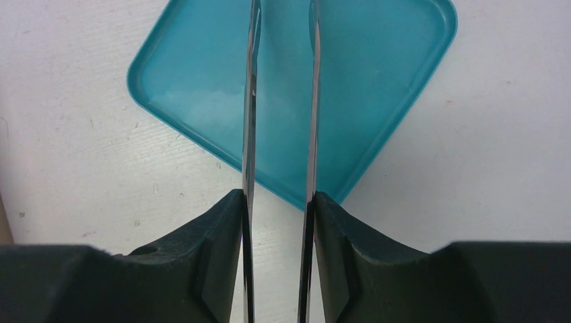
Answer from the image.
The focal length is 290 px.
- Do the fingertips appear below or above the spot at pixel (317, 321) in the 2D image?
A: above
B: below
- A: above
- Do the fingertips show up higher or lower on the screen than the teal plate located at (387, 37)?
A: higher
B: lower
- B: lower
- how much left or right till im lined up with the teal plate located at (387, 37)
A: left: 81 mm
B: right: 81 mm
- B: right: 81 mm
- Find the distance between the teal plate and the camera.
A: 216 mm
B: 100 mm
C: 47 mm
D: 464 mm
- A: 216 mm
